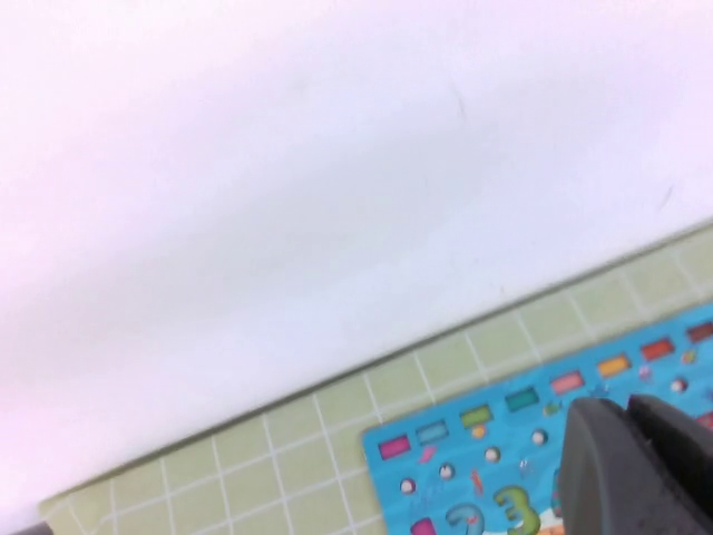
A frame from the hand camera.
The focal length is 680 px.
From the lens, the surface at column 321, row 504 is about 562 mm away.
Comparing the surface at column 410, row 254 with the surface at column 11, row 52, the object at greater depth is the surface at column 410, row 254.
The distance separating the surface at column 251, row 75 and the surface at column 410, row 254 is roughly 221 mm.
